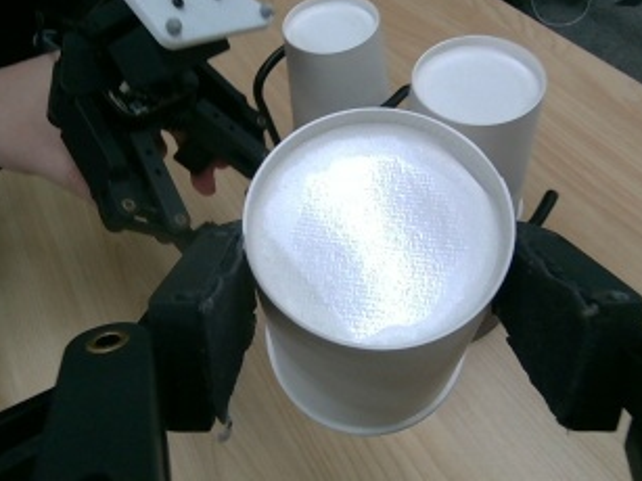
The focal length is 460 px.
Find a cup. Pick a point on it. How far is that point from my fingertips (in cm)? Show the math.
Where the fingertips would meet: at (373, 256), depth ≈ 11.2 cm
Cup: at (379, 214), depth ≈ 9.1 cm
Ahead = object depth - fingertip depth = 9.1 - 11.2 = -2.1 cm
Right of the fingertips ≈ 0.0 cm
Down from the fingertips ≈ -1.0 cm
Distance = sqrt(ahead^2 + right^2 + down^2) = sqrt((-2.1)^2 + 0.0^2 + (-1.0)^2) = 2.3 cm
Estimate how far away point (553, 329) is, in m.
0.076
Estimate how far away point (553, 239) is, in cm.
8.7
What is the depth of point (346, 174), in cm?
9.5
